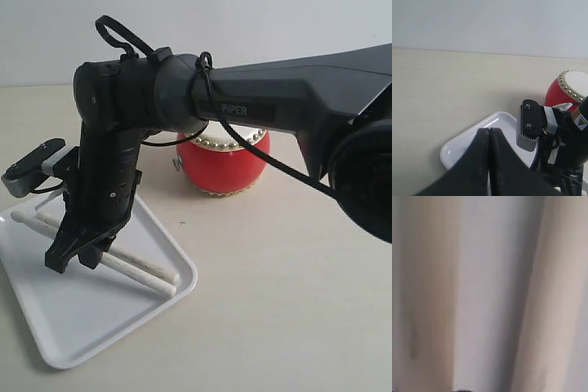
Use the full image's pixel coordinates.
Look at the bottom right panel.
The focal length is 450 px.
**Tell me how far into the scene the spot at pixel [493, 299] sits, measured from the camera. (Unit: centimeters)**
13.8

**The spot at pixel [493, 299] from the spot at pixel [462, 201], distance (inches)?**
1.2

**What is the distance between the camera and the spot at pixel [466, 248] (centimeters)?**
13.7

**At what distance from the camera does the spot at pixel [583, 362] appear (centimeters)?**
13.9

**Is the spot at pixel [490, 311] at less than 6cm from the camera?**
No.

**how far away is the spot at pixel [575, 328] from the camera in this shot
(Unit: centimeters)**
13.8

